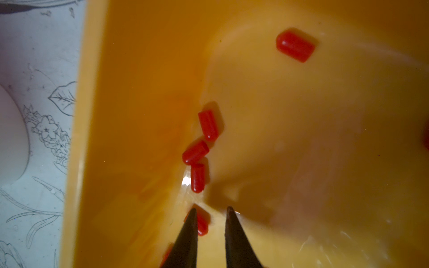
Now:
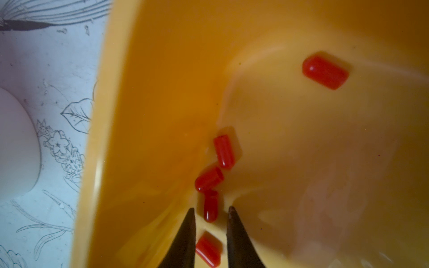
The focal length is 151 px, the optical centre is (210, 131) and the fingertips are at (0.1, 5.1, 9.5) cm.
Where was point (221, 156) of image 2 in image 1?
[206, 130]
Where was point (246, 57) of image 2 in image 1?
[225, 35]
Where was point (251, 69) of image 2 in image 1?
[231, 46]
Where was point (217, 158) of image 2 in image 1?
[202, 131]
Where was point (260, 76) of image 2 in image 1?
[239, 52]
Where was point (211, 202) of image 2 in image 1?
[198, 173]
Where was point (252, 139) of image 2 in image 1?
[234, 113]
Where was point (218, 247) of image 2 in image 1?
[206, 218]
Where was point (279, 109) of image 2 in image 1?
[257, 82]
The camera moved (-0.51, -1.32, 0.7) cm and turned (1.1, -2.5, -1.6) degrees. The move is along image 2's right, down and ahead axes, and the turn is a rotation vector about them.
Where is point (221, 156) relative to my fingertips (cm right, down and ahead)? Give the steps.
Match in image 1: (206, 130)
Lens distortion: small
With the camera's turn undone = (206, 130) rotated by (-1.1, 2.5, 1.6) degrees = (213, 133)
Shift in y = 133 − 156 = -23 px
Pixels from centre = 133 − 131 = 2 px
Depth = (focal length × move down − pixels from centre × move ahead) / shift = (151 × (-1.32) − 2 × 0.7) / (-23) = (-199.32 − 1.4) / (-23) = -200.72 / (-23) = 8.7 cm
Right of the camera = (x − centre x) × depth / focal length = (221 − 210) × 8.7 / 151 = 0.6 cm
Down from the camera = (y − centre y) × depth / focal length = (156 − 131) × 8.7 / 151 = 1.4 cm
From the fingertips = (right, down, depth) − fingertips = (0.6, 1.4, 8.7) − (0.1, 5.1, 9.5) = (0.5, -3.7, -0.8) cm
Between the fingers? no
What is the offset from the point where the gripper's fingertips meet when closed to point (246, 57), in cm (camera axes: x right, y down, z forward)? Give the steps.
Match in image 1: (225, 35)
Lens distortion: small, but non-square pixels can throw off triangulation
Depth ≈ 8.3 cm
Right of the camera ≈ 2.0 cm
Down from the camera ≈ -3.7 cm
From the fingertips = (right, down, depth) − fingertips = (2.0, -3.7, 8.3) − (0.1, 5.1, 9.5) = (1.9, -8.8, -1.2) cm
Between the fingers? no
